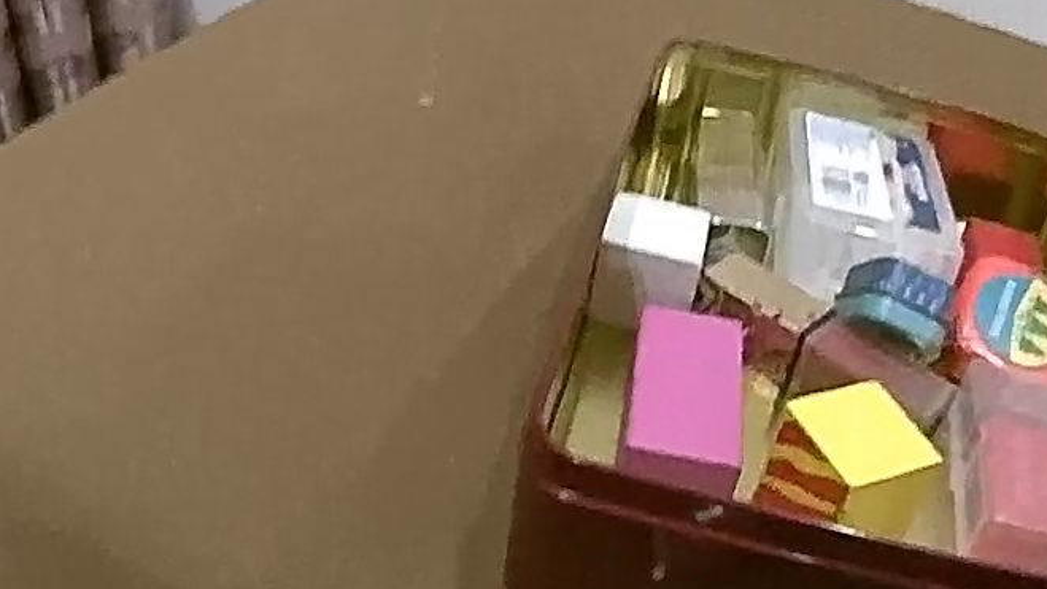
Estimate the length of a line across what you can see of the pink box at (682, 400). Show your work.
Real size ≈ 3.2 cm
Opposite edges: (627, 393), (742, 409)
Size in pixels = √((742 - 627)² + (409 - 393)²) = 116 px
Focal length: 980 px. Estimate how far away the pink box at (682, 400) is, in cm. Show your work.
Distance from the camera = focal length × real size / size in pixels = 980 × 3.2 / 116 = 27.0 cm
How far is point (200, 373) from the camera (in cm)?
29.7
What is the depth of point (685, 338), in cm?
27.9
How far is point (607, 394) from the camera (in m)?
0.289
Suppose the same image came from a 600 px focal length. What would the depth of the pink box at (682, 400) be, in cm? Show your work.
Distance from the camera = focal length × real size / size in pixels = 600 × 3.2 / 116 = 16.6 cm
